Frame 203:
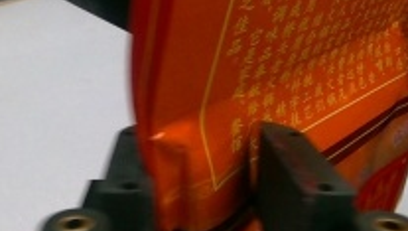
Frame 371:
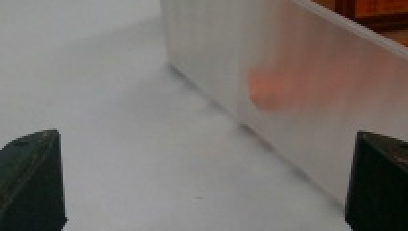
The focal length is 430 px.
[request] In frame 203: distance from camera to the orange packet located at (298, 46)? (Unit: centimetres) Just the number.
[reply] 11.3
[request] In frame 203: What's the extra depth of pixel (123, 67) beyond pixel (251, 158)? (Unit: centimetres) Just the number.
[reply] 35.5
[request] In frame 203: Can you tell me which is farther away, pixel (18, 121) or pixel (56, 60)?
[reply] pixel (56, 60)
